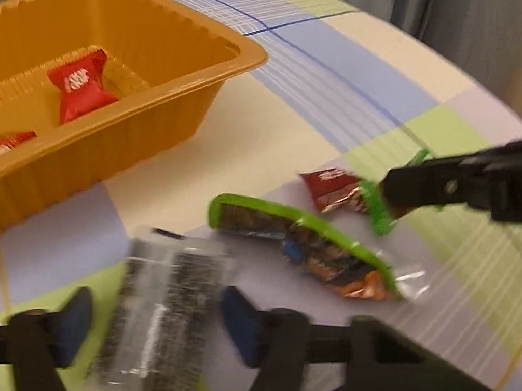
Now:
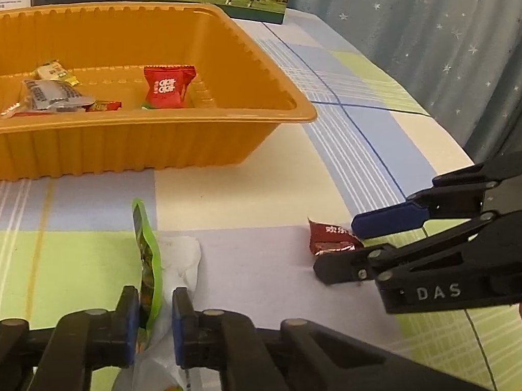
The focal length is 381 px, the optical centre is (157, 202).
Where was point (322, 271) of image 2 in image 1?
moved
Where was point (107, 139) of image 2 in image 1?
[38, 174]
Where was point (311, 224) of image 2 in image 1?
[304, 177]
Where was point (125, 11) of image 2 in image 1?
[4, 12]
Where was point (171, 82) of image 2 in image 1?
[82, 73]
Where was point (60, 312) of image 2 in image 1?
out of view
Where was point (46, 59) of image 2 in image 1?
out of view
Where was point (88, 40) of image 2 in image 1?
out of view
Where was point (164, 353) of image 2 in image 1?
out of view
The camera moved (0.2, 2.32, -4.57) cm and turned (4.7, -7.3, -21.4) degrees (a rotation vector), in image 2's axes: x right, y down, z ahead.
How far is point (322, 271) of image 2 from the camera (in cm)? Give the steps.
Same point in image 1: it moved, so can't triangulate
Depth ~ 20.6 cm
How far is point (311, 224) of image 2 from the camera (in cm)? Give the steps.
Same point in image 1: (304, 177)
Lens distortion: too large to triangulate
Depth ~ 23.2 cm
